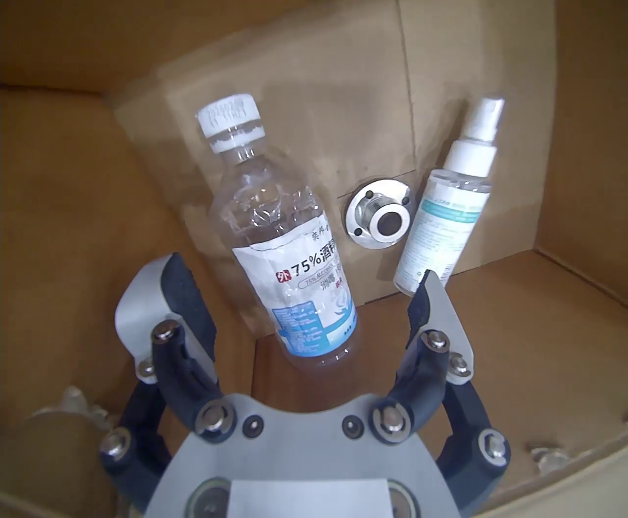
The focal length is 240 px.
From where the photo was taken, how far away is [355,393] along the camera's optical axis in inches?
6.52

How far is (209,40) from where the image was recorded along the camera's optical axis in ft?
0.391

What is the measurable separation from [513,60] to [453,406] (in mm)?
209

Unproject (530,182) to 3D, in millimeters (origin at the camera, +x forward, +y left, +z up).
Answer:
(180, -185, 65)

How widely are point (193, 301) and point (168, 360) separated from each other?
0.036m

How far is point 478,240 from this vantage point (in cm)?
20.3

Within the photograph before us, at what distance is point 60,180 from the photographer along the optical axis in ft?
0.299

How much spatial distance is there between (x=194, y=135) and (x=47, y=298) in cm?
12.0

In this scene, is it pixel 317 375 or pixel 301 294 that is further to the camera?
pixel 317 375

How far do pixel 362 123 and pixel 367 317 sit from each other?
0.156 m

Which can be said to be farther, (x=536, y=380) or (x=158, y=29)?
(x=536, y=380)

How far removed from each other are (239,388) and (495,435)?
0.167 m

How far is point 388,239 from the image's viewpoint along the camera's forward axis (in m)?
0.175

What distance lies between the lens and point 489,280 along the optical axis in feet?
0.662

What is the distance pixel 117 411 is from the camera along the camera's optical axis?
84mm

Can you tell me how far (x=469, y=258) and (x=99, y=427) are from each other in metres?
0.268

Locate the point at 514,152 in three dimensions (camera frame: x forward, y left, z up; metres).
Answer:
(0.167, -0.159, 0.083)

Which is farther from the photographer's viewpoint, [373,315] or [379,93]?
[373,315]

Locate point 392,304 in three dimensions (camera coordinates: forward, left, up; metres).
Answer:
(0.217, -0.081, -0.039)

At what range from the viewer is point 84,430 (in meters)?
0.069

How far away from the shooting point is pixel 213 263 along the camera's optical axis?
19.3 cm

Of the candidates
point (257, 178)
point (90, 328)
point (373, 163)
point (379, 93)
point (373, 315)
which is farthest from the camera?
point (373, 315)

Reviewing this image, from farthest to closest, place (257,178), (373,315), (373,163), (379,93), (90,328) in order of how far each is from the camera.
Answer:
(373,315), (373,163), (379,93), (257,178), (90,328)
